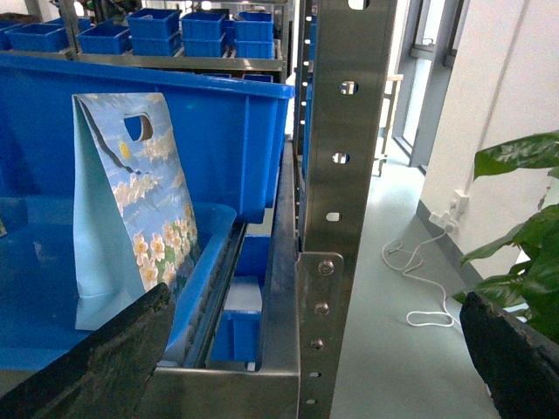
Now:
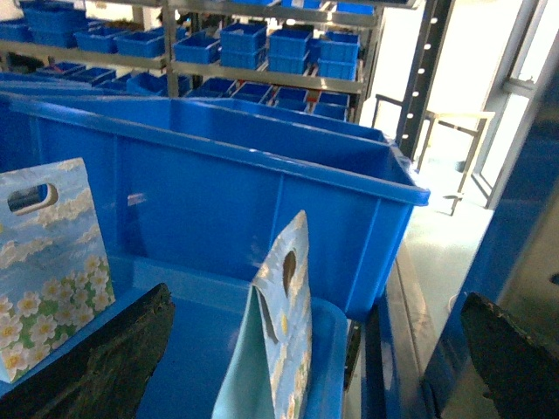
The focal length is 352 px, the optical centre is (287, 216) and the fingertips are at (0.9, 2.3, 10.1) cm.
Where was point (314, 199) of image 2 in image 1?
[193, 109]
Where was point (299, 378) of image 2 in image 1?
[172, 234]
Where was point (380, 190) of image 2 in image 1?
[245, 88]
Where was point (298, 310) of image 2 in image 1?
[163, 174]
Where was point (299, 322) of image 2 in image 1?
[168, 187]
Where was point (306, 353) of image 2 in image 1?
[184, 222]
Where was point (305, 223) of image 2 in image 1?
[163, 103]
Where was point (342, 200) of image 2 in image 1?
[216, 105]
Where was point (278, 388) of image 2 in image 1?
[129, 208]
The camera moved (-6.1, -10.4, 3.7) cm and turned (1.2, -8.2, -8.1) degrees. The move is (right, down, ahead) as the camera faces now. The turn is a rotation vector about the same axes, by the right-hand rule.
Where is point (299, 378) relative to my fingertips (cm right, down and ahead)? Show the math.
Match in image 1: (172, 234)
Lens distortion: small
With the camera's turn undone = (172, 234) rotated by (-1.2, 8.2, 8.1) degrees = (224, 228)
Shift in y = 228 - 378 = -150 px
Pixels from centre = 228 - 216 = 12 px
Depth = (focal length * move down - pixels from centre * move ahead) / shift = (352 * (-10.4) - 12 * 3.7) / (-150) = (-3660.8 - 44.4) / (-150) = -3705.2 / (-150) = 24.7 cm
Right of the camera = (x - centre x) * depth / focal length = (299 - 287) * 24.7 / 352 = 0.8 cm
Down from the camera = (y - centre y) * depth / focal length = (378 - 216) * 24.7 / 352 = 11.4 cm
Offset = (right, down, depth) - fingertips = (0.8, 11.4, 24.7) - (0.9, 2.3, 10.1) = (-0.1, 9.1, 14.6) cm
Would closing now pinch that exact spot? no
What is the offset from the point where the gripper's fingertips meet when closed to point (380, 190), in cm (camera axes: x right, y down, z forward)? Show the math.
Match in image 1: (245, 88)
Lens distortion: small
With the camera's turn undone = (245, 88) rotated by (-1.2, 8.2, 8.1) degrees = (313, 96)
Shift in y = 96 - 190 = -94 px
Pixels from centre = 96 - 216 = -120 px
Depth = (focal length * move down - pixels from centre * move ahead) / shift = (352 * (-10.4) - (-120) * 3.7) / (-94) = (-3660.8 - (-444)) / (-94) = -3216.8 / (-94) = 34.2 cm
Right of the camera = (x - centre x) * depth / focal length = (380 - 287) * 34.2 / 352 = 9.0 cm
Down from the camera = (y - centre y) * depth / focal length = (190 - 216) * 34.2 / 352 = -2.5 cm
Offset = (right, down, depth) - fingertips = (9.0, -2.5, 34.2) - (0.9, 2.3, 10.1) = (8.1, -4.8, 24.1) cm
Would closing now pinch that exact spot? no
